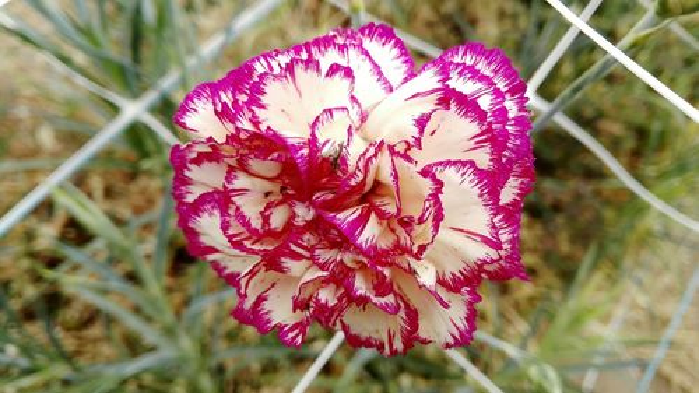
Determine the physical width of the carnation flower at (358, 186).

7.0 cm.

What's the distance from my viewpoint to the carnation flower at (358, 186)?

21.5 cm.

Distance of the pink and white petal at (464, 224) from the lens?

21.5 cm.

